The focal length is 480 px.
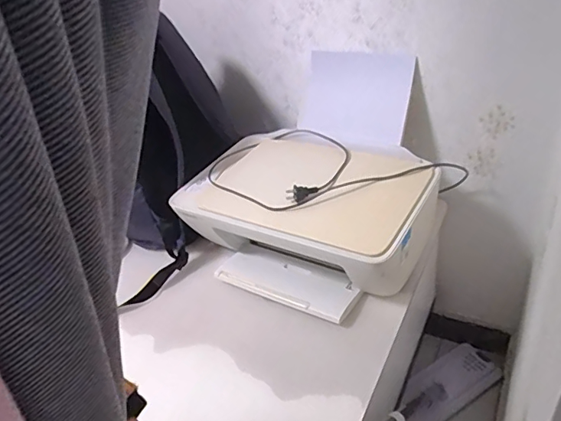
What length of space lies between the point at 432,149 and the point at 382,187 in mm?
183

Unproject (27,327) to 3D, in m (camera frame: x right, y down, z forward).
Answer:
(-0.062, 0.028, 0.116)

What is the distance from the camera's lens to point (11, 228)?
0.329ft

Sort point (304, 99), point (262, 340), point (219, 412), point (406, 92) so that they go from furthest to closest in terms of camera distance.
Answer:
point (304, 99) > point (406, 92) > point (262, 340) > point (219, 412)

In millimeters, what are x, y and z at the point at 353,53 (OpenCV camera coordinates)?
(135, -293, 889)

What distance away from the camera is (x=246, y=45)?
3.256ft

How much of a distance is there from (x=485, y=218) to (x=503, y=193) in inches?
3.05

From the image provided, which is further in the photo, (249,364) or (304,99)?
(304,99)

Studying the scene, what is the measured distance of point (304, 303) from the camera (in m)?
0.77

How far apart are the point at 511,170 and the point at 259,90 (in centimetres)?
52.9

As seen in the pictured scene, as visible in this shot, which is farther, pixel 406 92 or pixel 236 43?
pixel 236 43

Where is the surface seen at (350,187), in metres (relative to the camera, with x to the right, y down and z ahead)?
(0.116, -0.039, 0.795)

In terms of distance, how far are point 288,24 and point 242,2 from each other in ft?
0.35

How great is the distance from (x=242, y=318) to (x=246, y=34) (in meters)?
0.57

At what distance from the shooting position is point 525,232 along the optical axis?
884mm

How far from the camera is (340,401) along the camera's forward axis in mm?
645

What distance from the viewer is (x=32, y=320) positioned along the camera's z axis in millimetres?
116

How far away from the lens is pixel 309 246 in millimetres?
705

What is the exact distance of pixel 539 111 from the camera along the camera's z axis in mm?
773

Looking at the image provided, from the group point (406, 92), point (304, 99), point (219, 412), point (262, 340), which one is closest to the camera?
point (219, 412)

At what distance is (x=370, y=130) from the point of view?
3.088ft

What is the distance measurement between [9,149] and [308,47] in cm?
89.1

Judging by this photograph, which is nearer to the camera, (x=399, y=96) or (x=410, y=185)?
(x=410, y=185)
